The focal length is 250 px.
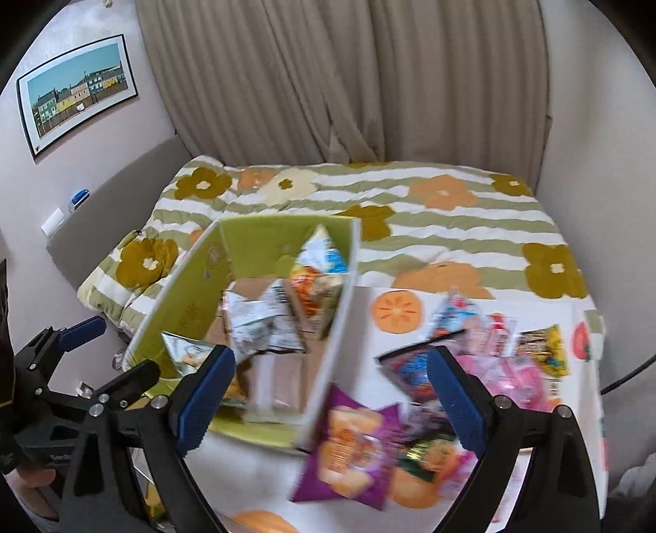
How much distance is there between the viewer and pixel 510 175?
959 mm

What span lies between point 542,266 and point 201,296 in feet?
2.906

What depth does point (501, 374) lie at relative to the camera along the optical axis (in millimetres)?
194

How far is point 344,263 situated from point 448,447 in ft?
0.976

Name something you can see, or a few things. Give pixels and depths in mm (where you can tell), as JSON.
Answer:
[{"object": "purple bag", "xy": [349, 451], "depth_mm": 194}, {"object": "yellow pack", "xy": [541, 353]}]

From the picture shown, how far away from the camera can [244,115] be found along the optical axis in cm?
115.6

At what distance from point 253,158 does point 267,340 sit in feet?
4.607

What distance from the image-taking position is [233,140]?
4.186ft

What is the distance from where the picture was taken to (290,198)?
101.9cm

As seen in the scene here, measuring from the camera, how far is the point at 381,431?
209 mm

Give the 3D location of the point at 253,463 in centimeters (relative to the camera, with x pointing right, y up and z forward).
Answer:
(-9.6, -23.6, 25.1)

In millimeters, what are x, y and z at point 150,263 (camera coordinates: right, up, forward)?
(-686, 67, 794)

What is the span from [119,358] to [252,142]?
1.402 meters

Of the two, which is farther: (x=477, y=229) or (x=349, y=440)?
(x=477, y=229)

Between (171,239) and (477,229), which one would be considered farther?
(171,239)

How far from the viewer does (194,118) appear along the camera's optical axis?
3.725ft

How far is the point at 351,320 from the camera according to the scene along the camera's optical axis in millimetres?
379

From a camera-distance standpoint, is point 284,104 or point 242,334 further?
point 284,104
